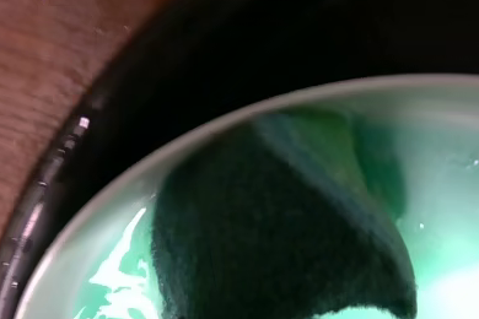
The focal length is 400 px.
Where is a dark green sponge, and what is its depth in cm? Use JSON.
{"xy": [279, 250], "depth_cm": 7.9}
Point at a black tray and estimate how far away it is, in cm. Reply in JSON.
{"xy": [257, 37], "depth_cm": 8.7}
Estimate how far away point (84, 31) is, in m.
0.088
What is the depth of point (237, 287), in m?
0.078
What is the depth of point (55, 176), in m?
0.102
